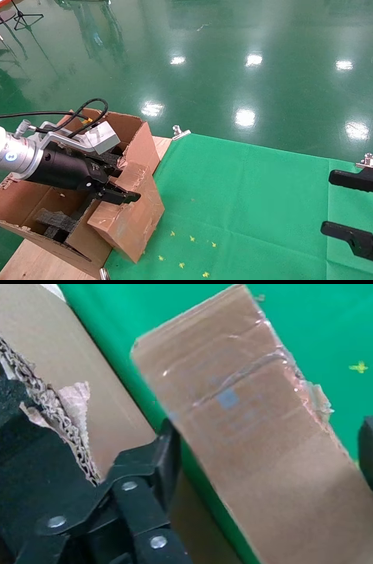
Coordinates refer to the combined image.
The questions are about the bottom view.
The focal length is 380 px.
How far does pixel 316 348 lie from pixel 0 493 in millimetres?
354

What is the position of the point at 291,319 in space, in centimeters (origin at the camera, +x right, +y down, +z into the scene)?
(10.4, -10.4, 36.2)

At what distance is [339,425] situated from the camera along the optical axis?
1.166 feet

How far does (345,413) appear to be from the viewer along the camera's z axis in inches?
13.91

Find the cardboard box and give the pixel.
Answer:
(267, 457)

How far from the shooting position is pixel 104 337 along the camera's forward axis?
1.248 feet

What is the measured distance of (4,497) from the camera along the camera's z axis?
420 millimetres

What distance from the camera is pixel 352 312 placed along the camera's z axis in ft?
1.15

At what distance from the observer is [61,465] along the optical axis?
410 mm

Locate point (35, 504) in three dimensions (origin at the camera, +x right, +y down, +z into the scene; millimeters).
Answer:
(-153, 83, 416)

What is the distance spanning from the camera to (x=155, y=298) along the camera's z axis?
1.234ft

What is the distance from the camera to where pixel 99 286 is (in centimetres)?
38.2
